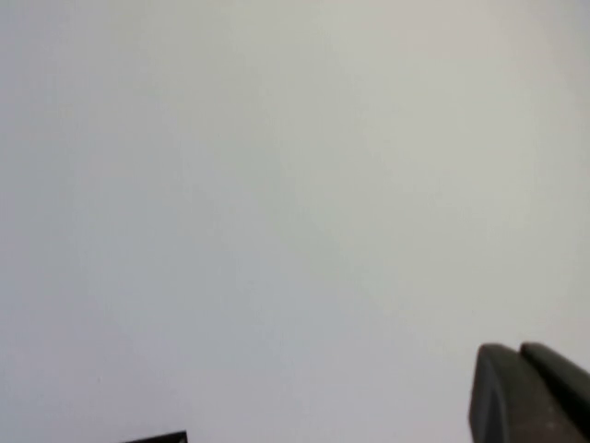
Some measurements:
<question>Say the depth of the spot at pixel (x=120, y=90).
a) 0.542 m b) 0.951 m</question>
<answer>a</answer>
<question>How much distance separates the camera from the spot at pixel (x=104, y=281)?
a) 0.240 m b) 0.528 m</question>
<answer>b</answer>
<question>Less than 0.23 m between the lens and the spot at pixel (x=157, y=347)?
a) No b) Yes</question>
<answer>a</answer>
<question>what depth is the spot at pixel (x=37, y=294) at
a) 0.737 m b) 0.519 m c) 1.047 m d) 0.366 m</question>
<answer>b</answer>
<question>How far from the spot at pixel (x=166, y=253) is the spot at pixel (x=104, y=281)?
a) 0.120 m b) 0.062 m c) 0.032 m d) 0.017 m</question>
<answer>b</answer>
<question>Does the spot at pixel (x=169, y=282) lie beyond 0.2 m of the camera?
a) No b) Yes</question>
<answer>b</answer>
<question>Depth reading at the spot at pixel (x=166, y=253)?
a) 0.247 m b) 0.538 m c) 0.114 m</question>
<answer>b</answer>
